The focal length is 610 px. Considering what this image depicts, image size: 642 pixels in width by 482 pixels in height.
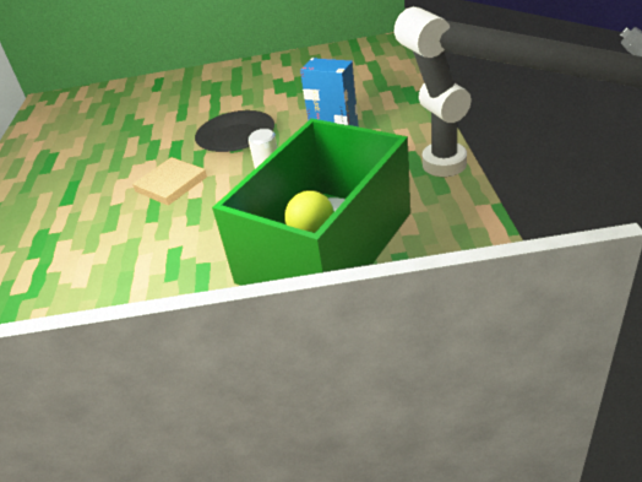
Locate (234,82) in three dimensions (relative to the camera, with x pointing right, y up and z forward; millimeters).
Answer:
(-246, 449, 1720)

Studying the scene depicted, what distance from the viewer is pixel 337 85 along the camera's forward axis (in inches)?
51.44

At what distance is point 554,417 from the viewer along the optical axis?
911mm

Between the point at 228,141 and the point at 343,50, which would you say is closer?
the point at 228,141

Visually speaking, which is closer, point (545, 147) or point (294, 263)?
point (294, 263)

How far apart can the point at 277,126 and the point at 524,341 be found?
889mm

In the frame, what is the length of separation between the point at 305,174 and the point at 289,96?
51.2 centimetres

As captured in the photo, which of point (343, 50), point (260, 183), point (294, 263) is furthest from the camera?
point (343, 50)

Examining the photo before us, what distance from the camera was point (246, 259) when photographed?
101.0 cm

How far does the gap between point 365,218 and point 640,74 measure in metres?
0.543

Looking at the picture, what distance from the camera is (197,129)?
1.494 meters

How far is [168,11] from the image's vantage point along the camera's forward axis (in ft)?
5.701

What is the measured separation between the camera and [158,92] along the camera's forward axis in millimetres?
1736

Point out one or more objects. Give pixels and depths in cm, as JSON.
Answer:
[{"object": "box", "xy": [169, 180], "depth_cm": 132.4}, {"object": "plate", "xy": [232, 130], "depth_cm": 150.0}]

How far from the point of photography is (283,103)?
158.4cm

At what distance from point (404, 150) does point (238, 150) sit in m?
0.502

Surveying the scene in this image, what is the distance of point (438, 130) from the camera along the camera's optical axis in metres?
1.200

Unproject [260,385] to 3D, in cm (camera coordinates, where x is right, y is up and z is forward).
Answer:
(-7.9, -18.8, 79.7)
